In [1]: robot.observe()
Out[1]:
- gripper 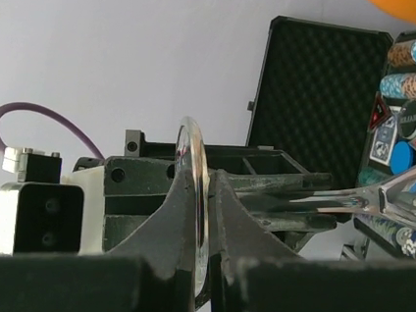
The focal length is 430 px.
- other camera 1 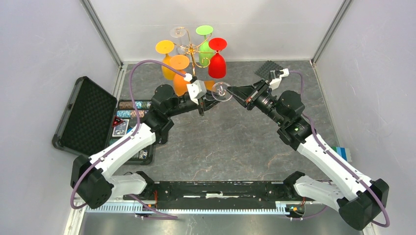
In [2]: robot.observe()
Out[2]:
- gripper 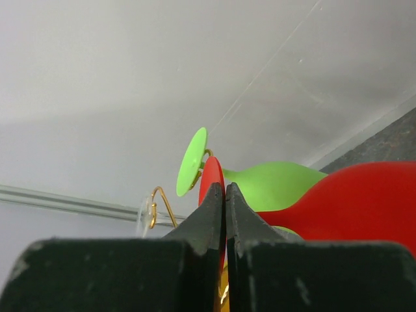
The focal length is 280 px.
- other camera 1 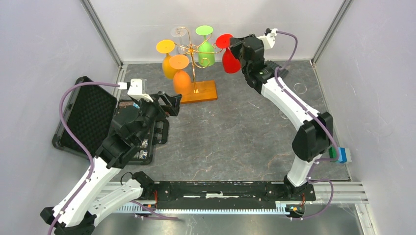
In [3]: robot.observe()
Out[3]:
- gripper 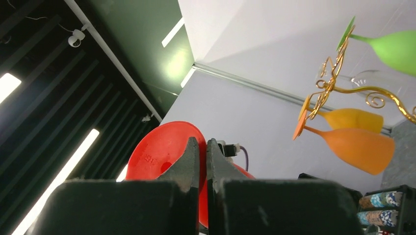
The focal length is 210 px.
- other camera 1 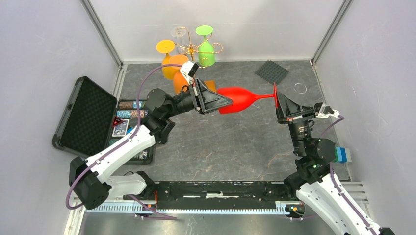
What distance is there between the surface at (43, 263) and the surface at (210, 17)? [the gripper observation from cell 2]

Looks like 14.3 inches.

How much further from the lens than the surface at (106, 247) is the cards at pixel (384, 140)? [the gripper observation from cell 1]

17.1 inches.

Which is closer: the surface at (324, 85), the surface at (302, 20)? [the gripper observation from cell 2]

I'd say the surface at (302, 20).

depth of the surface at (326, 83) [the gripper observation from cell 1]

28.7 inches from the camera.

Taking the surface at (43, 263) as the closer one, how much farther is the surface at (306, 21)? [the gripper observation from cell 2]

12.2 inches farther.

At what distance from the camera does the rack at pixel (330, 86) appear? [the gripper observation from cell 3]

Somewhere near 17.2 inches.

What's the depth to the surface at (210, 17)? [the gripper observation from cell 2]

I'd estimate 13.6 inches.

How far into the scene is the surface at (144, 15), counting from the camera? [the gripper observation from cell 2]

Estimated at 13.7 inches.

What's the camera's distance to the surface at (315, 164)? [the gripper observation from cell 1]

Its depth is about 29.5 inches.

